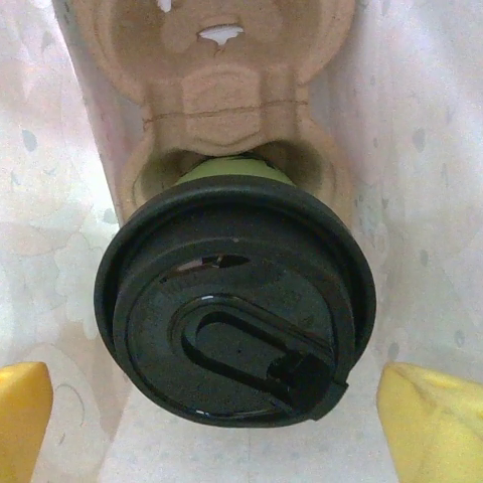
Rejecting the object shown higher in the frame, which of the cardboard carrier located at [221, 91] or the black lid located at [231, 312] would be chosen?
The black lid
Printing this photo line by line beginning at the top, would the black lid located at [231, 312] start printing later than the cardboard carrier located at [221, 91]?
Yes
